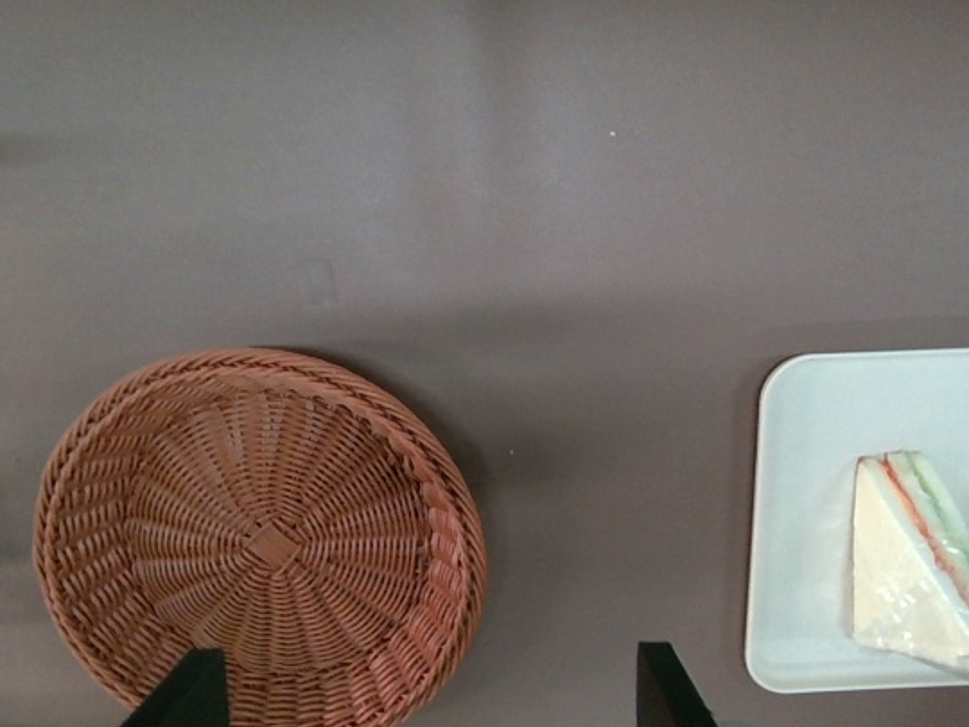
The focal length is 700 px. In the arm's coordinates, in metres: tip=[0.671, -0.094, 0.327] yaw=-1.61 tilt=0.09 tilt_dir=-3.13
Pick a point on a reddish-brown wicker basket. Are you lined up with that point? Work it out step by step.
Reddish-brown wicker basket: pixel (248, 501)
Spot straight below the gripper: (456, 355)
Offset right in the picture ~ -0.147 m
Offset up in the picture ~ -0.099 m
Picture right, in the arm's axes = (cos(yaw), sin(yaw)) = (cos(-1.61), sin(-1.61)) = (-0.039, -0.999)
Picture up, in the arm's axes = (-sin(yaw), cos(yaw)) = (0.999, -0.039)
Move = offset right * picture right + offset up * picture up = -0.147 * (-0.039, -0.999) + (-0.099) * (0.999, -0.039) = (-0.093, 0.151) m
Goal = tip + move = (0.671, -0.094) + (-0.093, 0.151) = (0.578, 0.057) m
Distance to move = sqrt((-0.093)**2 + 0.151**2) = 0.177 m
Lined up (within 0.02 m)? 0.177 >= 0.02, so no
